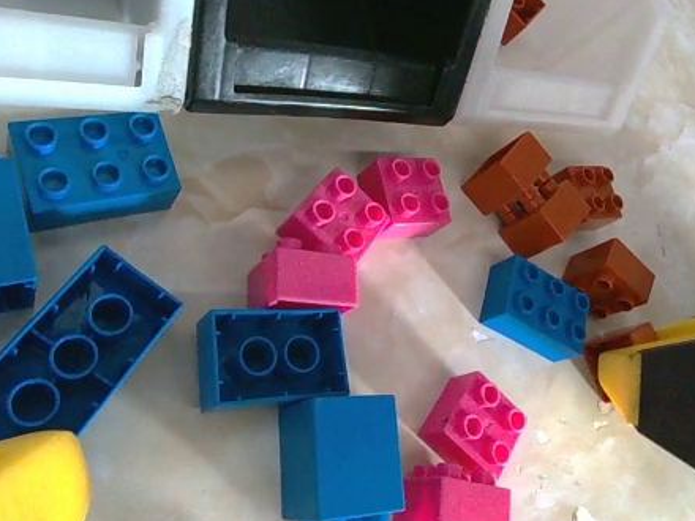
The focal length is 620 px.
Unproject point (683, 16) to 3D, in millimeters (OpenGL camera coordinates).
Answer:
(277, 202, -486)

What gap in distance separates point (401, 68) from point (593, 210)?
0.13 m

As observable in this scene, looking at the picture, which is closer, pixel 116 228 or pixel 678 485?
pixel 116 228

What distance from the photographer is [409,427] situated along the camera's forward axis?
254 mm

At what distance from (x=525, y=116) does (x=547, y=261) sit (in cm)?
7.7

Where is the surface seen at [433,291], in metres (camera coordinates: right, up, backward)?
(0.039, -0.014, -0.281)

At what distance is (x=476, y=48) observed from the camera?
0.26m

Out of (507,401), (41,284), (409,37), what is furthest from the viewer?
(409,37)

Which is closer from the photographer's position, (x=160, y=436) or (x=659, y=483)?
(x=160, y=436)

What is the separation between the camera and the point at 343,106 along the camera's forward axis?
25.1 cm

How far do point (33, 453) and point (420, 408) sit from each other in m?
0.19

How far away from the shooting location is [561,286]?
0.29 m

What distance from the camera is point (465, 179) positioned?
312 millimetres

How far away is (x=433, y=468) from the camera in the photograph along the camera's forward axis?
238 millimetres

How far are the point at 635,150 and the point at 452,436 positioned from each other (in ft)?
0.83

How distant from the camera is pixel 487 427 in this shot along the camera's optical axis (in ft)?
0.81

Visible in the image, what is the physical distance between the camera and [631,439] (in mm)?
307

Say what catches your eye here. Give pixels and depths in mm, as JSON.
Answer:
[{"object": "loose legos", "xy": [370, 215], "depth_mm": 255}]
